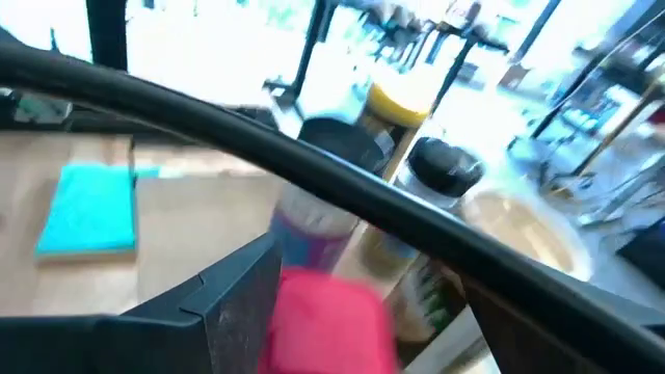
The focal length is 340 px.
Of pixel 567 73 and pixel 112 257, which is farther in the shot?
pixel 567 73

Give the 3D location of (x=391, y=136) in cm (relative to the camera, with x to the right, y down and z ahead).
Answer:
(3.8, -3.7, 23.9)

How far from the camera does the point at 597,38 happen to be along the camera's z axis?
281.4 cm

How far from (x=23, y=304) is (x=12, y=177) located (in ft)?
0.556

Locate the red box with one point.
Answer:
(330, 316)

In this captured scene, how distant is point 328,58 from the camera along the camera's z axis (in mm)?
3321

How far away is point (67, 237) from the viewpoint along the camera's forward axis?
32.4cm

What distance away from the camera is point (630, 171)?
8.785ft

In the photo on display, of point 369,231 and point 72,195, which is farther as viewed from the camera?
point 72,195

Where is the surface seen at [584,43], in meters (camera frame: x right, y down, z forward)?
(2.196, -1.294, 2.961)

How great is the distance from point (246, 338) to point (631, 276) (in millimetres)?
2965

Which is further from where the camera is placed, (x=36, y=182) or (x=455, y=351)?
(x=36, y=182)

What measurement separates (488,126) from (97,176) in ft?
11.195

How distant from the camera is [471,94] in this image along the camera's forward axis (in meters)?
3.811

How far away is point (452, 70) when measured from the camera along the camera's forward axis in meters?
2.896

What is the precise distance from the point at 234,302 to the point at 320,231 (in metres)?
0.091

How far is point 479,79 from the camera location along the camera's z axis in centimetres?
365.2

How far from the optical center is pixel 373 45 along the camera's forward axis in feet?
11.177
